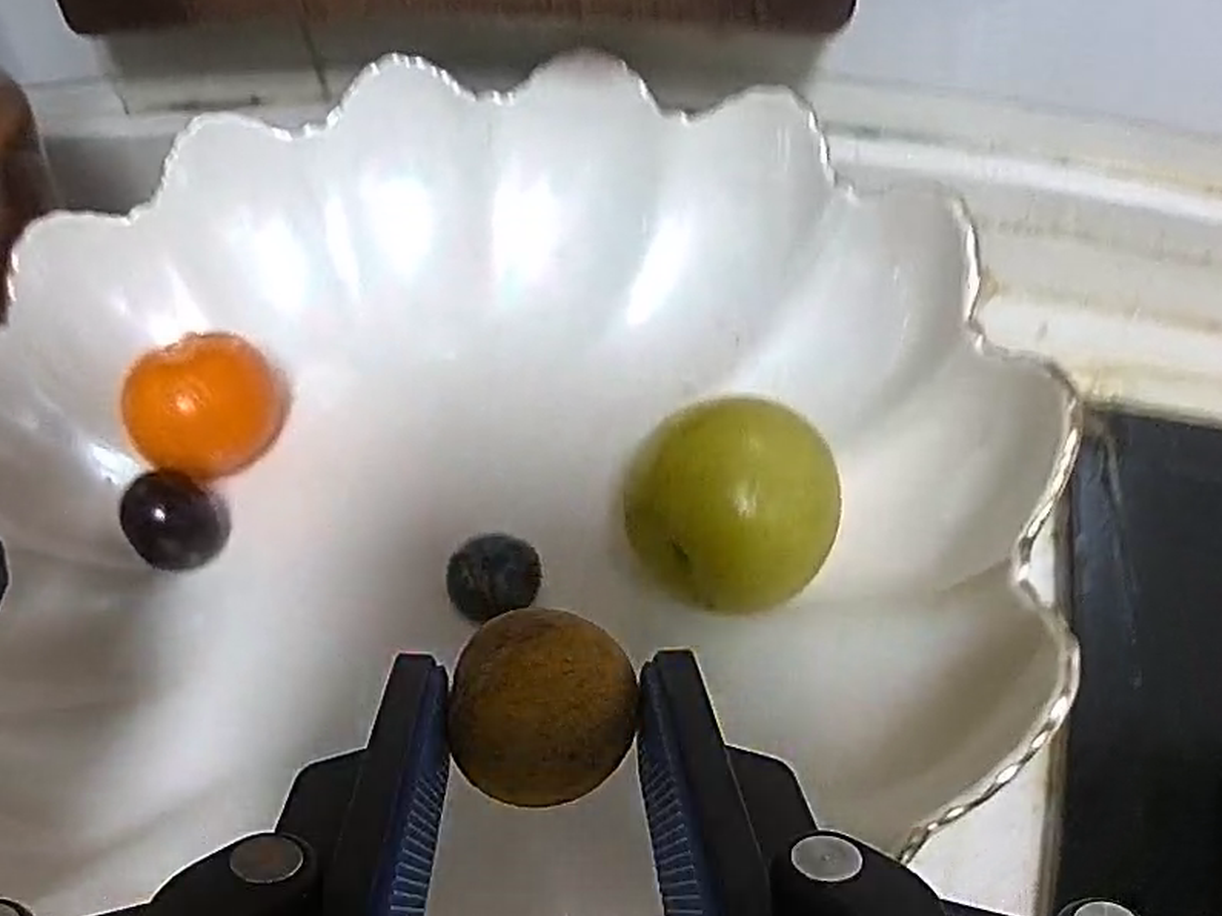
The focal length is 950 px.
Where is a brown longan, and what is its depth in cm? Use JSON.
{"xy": [541, 709], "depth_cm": 11.1}
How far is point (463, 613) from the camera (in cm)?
22.5
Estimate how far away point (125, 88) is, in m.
0.353
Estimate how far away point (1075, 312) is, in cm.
27.3
